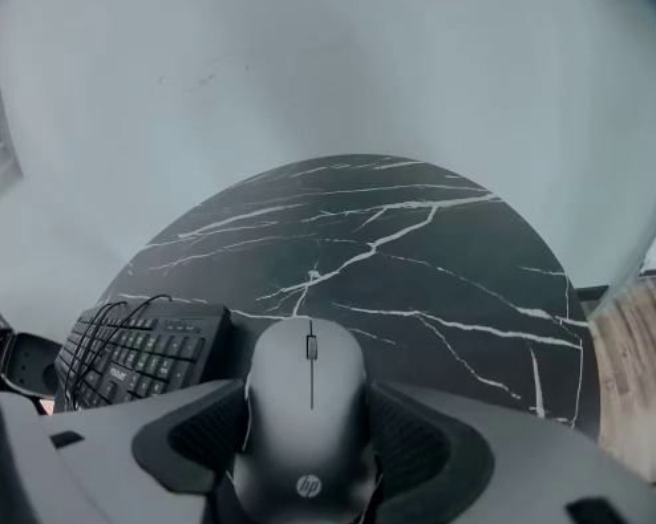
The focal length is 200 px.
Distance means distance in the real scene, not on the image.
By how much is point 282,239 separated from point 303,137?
0.334 metres

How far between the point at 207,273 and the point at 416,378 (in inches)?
9.80

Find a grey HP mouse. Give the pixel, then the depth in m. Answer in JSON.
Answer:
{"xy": [306, 418], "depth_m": 0.069}

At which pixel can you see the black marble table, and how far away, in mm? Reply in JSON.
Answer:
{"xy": [432, 252], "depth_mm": 163}

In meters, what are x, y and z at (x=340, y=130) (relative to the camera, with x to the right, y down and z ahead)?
(0.035, -0.298, 0.423)

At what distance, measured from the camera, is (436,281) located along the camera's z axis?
143 mm

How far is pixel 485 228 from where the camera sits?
0.167 meters

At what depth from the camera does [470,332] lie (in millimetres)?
110

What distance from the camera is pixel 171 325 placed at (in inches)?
5.79

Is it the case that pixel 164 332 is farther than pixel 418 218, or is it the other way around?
pixel 418 218

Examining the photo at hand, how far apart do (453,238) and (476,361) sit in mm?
108

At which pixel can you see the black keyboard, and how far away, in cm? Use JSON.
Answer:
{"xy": [140, 345], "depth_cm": 13.4}

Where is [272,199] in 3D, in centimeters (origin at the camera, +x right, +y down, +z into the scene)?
(-9.3, -11.0, 33.5)

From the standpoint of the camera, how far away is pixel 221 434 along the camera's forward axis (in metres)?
0.056

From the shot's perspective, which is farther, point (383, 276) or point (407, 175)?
point (407, 175)

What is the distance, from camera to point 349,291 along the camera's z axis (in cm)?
15.7

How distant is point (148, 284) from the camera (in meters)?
0.267

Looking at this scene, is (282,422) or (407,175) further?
(407,175)

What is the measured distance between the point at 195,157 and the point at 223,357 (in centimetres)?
59.4

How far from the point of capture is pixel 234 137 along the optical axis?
0.443 metres
